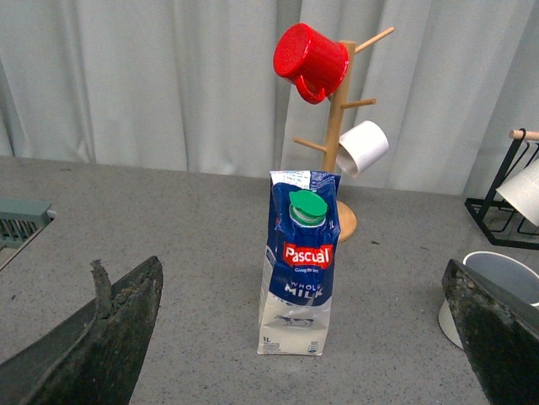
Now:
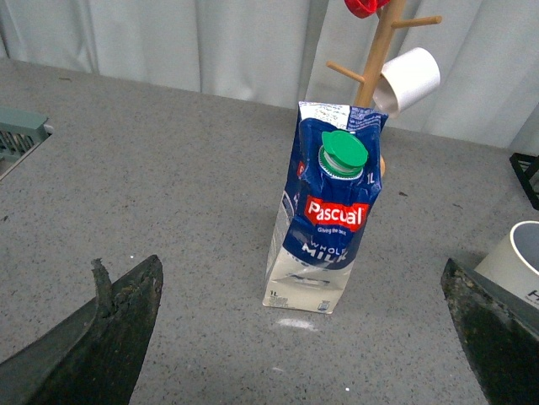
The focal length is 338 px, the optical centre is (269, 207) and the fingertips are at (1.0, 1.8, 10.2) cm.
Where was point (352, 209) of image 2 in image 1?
[320, 250]
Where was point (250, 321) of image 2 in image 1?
[247, 369]
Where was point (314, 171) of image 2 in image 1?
[286, 223]
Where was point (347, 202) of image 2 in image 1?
[316, 245]
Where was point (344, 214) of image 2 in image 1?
[314, 256]
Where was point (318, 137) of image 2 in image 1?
[287, 197]
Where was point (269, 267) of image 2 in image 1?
[260, 316]
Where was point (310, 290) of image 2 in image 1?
[298, 332]
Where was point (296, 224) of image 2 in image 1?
[277, 269]
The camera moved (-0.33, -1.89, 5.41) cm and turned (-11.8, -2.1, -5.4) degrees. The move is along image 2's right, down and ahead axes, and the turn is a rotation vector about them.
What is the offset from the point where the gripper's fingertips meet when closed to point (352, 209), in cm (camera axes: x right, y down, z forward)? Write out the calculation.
In image 1: (320, 250)
Lens distortion: small
Without the rotation = (320, 250) rotated by (11.8, 2.1, 5.4) degrees = (331, 185)
Disparity in y = 185 - 209 = -24 px
Pixels from centre = 185 - 207 = -22 px
Depth = (focal length · move down - pixels from centre · move ahead) / disparity = (338 · (-1.89) - (-22) · 5.41) / (-24) = (-638.82 - (-119.02)) / (-24) = -519.8 / (-24) = 21.7 cm
Right of the camera = (x - centre x) · depth / focal length = (352 - 269) · 21.7 / 338 = 5.3 cm
Down from the camera = (y - centre y) · depth / focal length = (209 - 207) · 21.7 / 338 = 0.1 cm
From the fingertips = (right, down, depth) - fingertips = (5.3, 0.1, 21.7) - (1.0, 1.8, 10.2) = (4.3, -1.7, 11.5) cm
Would closing now pinch that exact spot? no
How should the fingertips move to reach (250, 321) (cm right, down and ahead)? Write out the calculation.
In image 1: (247, 369)
Lens distortion: small
Without the rotation = (247, 369) rotated by (11.8, 2.1, 5.4) degrees = (250, 288)
Disparity in y = 288 - 321 = -33 px
Pixels from centre = 288 - 207 = 81 px
Depth = (focal length · move down - pixels from centre · move ahead) / disparity = (338 · (-1.89) - 81 · 5.41) / (-33) = (-638.82 - 438.21) / (-33) = -1077.03 / (-33) = 32.6 cm
Right of the camera = (x - centre x) · depth / focal length = (250 - 269) · 32.6 / 338 = -1.8 cm
Down from the camera = (y - centre y) · depth / focal length = (321 - 207) · 32.6 / 338 = 11.0 cm
From the fingertips = (right, down, depth) - fingertips = (-1.8, 11.0, 32.6) - (1.0, 1.8, 10.2) = (-2.8, 9.2, 22.4) cm
Would closing now pinch that exact spot? no
